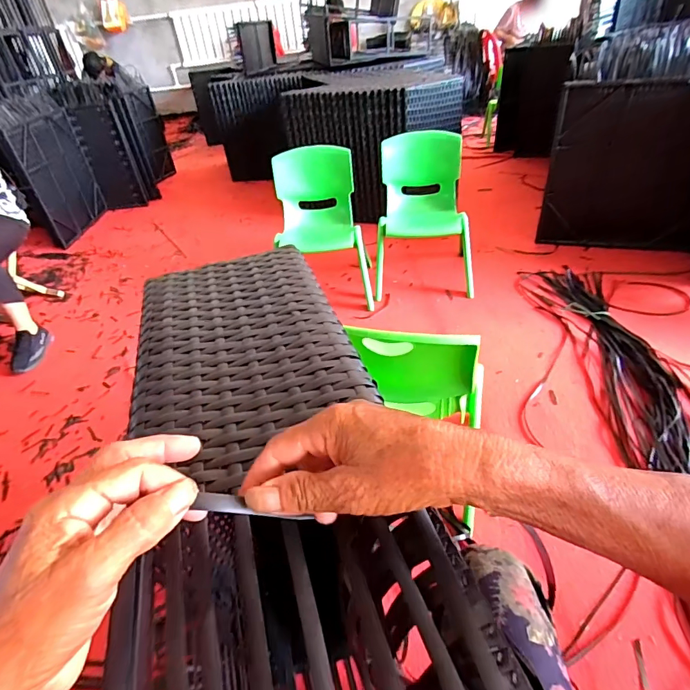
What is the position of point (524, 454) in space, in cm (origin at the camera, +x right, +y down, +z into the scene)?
(8.2, 5.0, 19.7)

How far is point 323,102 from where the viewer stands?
6.461 feet

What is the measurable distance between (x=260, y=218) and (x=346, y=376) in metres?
2.330

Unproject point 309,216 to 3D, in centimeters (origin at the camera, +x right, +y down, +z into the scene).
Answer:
(-13.4, -48.3, 161.8)

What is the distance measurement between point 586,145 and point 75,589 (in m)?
1.888

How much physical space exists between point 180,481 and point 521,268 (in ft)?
5.715

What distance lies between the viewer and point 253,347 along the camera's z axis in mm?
379

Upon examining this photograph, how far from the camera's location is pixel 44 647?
162 millimetres

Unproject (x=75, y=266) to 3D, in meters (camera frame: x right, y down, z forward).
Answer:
(-1.370, -0.398, 2.186)

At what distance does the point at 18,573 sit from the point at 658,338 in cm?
171.0

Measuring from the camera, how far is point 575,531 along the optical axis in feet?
0.662

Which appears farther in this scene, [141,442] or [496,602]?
[496,602]

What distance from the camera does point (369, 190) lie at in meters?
2.162

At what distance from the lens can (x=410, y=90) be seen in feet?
5.771

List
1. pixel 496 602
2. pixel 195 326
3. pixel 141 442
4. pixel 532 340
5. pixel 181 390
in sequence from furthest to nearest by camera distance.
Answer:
pixel 532 340, pixel 496 602, pixel 195 326, pixel 181 390, pixel 141 442

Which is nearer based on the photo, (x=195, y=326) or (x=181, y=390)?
(x=181, y=390)

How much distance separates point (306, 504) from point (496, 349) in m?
1.227

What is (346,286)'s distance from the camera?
1.822m

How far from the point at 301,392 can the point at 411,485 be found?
147 mm

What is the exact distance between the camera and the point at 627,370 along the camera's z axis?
47.71 inches

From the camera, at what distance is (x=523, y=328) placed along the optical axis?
1.403 meters

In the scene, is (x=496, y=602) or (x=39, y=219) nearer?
(x=496, y=602)

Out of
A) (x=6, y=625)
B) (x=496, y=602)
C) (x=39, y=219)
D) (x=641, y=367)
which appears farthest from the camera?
(x=39, y=219)
